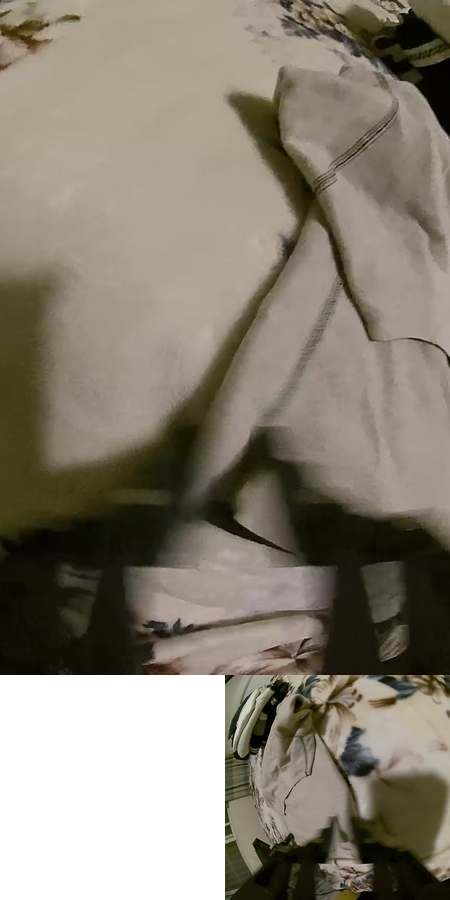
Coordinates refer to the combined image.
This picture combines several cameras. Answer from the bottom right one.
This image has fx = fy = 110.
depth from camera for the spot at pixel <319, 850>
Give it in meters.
0.069 m
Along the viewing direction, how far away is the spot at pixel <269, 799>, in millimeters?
293 mm
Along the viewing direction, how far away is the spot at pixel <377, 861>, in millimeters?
54 mm
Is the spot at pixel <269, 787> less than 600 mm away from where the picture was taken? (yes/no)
Yes
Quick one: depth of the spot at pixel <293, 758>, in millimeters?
181 mm
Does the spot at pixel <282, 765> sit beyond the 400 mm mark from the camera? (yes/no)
No
